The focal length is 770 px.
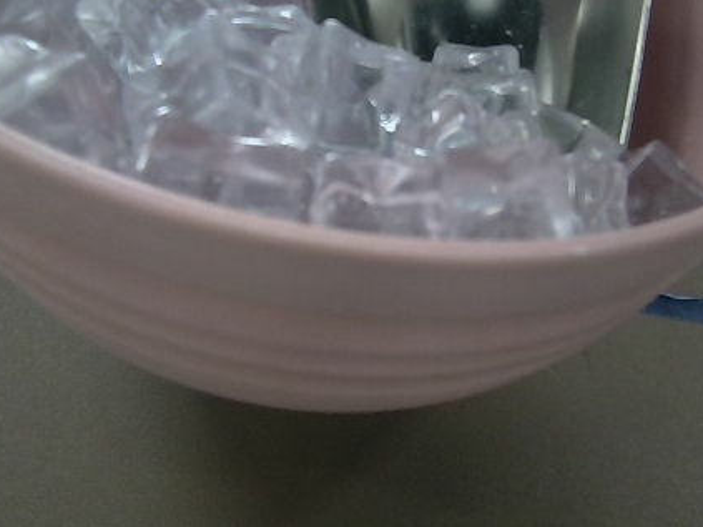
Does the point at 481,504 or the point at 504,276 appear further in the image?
the point at 481,504

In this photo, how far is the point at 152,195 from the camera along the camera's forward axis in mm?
99

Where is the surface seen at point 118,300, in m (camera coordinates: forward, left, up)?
(0.119, 0.035, -0.005)

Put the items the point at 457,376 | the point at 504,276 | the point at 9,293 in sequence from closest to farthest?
the point at 504,276 → the point at 457,376 → the point at 9,293

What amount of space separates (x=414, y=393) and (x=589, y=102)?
94mm

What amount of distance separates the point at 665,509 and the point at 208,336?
148 mm

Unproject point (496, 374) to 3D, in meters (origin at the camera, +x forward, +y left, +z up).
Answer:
(0.133, -0.025, -0.019)

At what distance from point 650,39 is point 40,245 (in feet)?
0.534

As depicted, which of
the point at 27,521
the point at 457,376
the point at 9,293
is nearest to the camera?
the point at 457,376

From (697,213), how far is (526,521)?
0.114 m

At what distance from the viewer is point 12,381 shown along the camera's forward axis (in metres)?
0.208

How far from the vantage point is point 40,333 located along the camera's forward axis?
0.706 ft

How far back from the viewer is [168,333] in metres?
0.122

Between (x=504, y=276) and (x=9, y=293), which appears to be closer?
(x=504, y=276)

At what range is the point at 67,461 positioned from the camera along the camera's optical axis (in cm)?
19.8

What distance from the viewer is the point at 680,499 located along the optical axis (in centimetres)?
20.8

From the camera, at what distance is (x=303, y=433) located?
20.7 cm

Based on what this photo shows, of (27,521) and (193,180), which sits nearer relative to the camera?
(193,180)

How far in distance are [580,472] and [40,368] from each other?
0.481 ft

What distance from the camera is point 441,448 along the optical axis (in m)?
0.209

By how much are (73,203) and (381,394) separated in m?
0.059

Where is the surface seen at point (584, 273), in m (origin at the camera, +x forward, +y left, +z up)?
(0.109, -0.033, -0.001)

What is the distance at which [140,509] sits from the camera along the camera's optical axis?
19.4 cm
